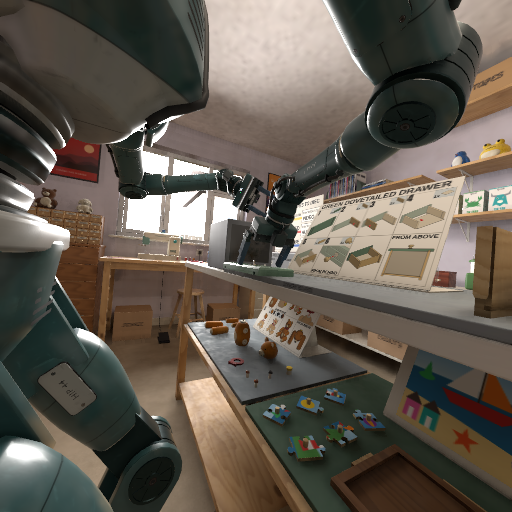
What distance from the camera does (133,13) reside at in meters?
0.19

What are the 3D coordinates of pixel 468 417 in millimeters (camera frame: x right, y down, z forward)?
(470, 357, 498)

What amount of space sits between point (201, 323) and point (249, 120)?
7.259 ft

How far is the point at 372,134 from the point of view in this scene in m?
0.26

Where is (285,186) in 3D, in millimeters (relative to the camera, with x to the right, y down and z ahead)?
(64, -151, 488)

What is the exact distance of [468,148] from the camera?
5.829ft

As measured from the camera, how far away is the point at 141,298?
98.80 inches

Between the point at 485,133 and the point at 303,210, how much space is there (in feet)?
5.40

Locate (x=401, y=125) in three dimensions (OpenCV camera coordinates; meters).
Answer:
(0.147, -0.132, 0.227)

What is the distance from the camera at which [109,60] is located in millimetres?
210

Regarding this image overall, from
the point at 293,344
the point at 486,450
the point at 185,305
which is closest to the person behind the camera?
the point at 486,450

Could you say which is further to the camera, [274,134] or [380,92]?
[274,134]

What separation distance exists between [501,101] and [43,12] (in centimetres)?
246.1

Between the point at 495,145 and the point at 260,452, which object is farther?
the point at 495,145

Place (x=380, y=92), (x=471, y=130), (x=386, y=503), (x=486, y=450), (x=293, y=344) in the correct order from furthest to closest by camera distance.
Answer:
(x=471, y=130) > (x=293, y=344) > (x=486, y=450) > (x=386, y=503) > (x=380, y=92)

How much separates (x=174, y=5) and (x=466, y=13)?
2042mm

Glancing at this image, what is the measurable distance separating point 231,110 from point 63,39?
2.51 meters

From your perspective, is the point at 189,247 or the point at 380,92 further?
the point at 189,247

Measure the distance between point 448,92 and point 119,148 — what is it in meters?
0.61

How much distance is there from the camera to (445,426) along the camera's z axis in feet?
1.69

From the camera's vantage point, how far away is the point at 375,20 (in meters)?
0.18

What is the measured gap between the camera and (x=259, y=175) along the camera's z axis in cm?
316.4

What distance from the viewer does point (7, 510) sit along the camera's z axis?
12.7 centimetres
